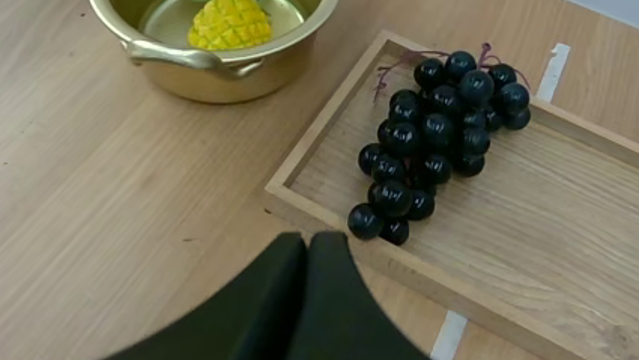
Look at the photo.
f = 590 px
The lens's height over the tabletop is 13.1in.
